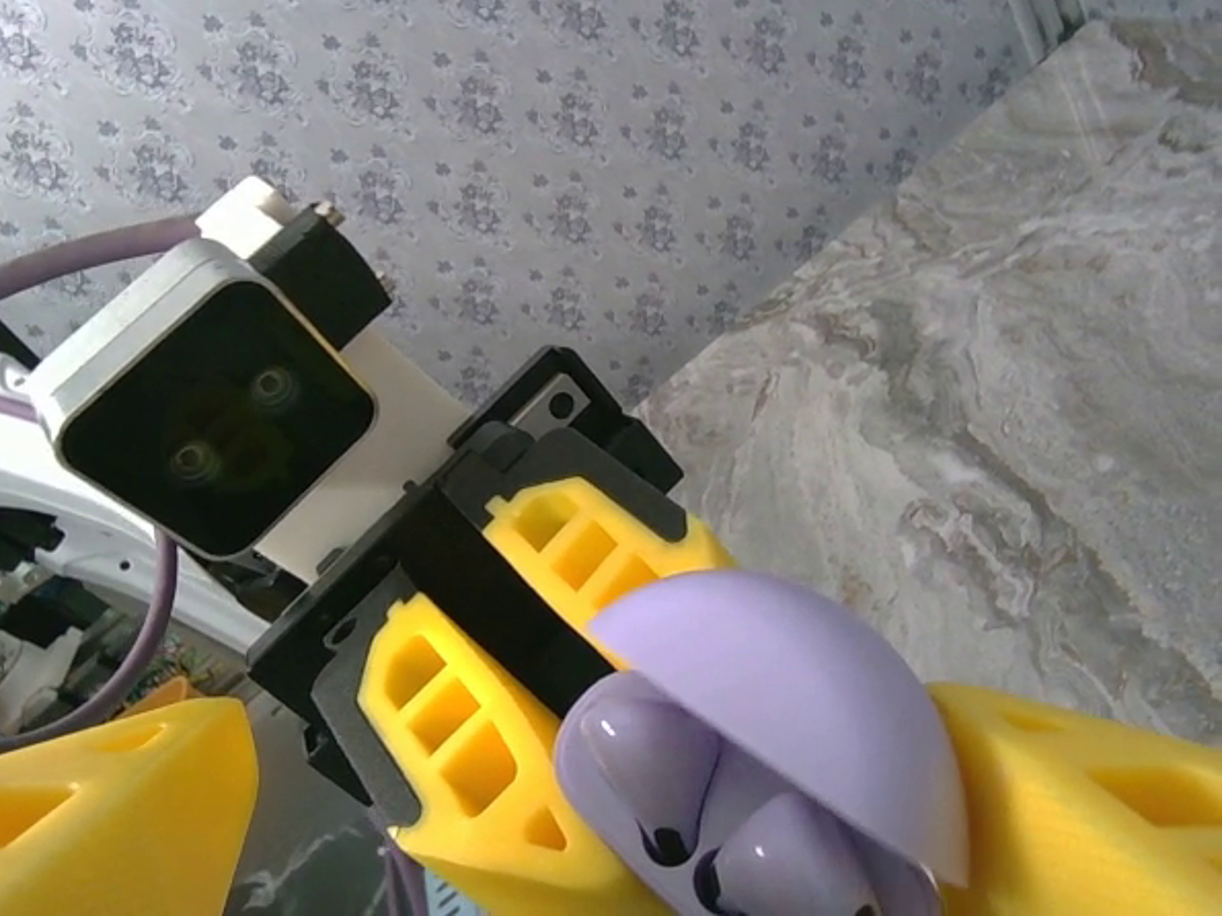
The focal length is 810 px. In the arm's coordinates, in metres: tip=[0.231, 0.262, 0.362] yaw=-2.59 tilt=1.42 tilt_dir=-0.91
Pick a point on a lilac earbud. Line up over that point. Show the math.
Lilac earbud: pixel (791, 863)
Spot straight below the gripper: (593, 741)
Offset right in the picture: about 0.019 m
Offset up in the picture: about -0.017 m
Picture right, in the arm's axes = (cos(yaw), sin(yaw)) = (cos(-2.59), sin(-2.59)) = (-0.852, -0.524)
Picture up, in the arm's axes = (-sin(yaw), cos(yaw)) = (0.524, -0.852)
Move = offset right * picture right + offset up * picture up = 0.019 * (-0.852, -0.524) + (-0.017) * (0.524, -0.852) = (-0.025, 0.005) m
New position = tip + move = (0.231, 0.262) + (-0.025, 0.005) = (0.206, 0.267) m
Length of the move = sqrt((-0.025)^2 + 0.005^2) = 0.025 m
Lined up already (within 0.02 m)? 0.025 >= 0.02, so no
